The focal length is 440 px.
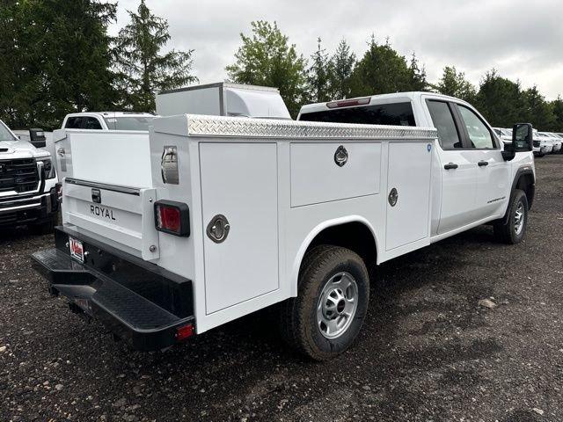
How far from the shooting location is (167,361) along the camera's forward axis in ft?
10.2

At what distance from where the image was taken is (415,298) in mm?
4332

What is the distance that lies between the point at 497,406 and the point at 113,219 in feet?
8.76

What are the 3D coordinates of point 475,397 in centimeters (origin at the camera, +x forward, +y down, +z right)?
(272, 116, 121)

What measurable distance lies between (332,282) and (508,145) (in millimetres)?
3635

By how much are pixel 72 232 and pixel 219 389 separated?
1588 mm

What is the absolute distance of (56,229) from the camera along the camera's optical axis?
11.4ft

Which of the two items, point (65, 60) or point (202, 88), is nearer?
point (202, 88)

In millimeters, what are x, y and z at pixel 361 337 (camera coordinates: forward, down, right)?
(3482, 1008, 636)

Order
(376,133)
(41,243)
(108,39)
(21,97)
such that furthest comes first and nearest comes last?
(108,39) → (21,97) → (41,243) → (376,133)

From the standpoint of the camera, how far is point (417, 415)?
2.56 metres

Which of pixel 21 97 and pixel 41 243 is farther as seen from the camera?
pixel 21 97

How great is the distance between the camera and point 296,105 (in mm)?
22359

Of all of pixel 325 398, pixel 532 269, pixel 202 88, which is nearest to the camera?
pixel 325 398

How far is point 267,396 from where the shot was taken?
2.72 meters

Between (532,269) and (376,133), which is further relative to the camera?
(532,269)

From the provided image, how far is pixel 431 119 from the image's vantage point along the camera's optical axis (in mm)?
4211

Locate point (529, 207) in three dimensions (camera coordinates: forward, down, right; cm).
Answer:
(655, -5, 372)

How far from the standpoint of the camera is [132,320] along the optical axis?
7.47 feet

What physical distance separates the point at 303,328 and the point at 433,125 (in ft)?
8.19

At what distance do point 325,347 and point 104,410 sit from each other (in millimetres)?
1436

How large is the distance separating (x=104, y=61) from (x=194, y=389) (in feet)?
67.4

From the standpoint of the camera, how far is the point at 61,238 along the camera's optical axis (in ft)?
11.3
